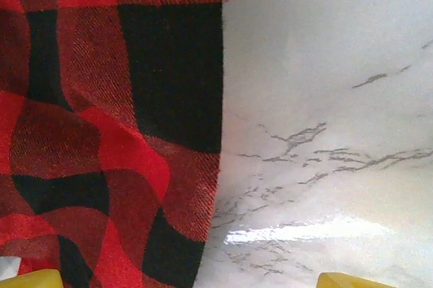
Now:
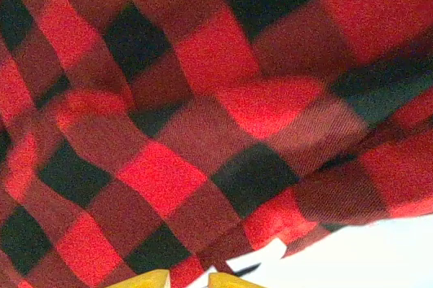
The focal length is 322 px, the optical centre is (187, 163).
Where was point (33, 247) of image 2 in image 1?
out of view
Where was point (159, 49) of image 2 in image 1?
out of view
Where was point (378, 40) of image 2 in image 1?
out of view
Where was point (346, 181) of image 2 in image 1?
out of view
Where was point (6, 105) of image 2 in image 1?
out of view
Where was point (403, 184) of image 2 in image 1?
out of view
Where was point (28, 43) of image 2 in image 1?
out of view
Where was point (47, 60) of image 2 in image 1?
out of view
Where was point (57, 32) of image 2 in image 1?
out of view
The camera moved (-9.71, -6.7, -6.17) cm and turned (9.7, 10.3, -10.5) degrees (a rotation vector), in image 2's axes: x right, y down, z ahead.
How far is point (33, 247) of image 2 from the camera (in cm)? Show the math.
Match in image 1: out of view, so can't triangulate
Depth by eye ≈ 22.2 cm
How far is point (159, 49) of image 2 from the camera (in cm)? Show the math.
Match in image 1: out of view, so can't triangulate
Depth by eye ≈ 19.9 cm
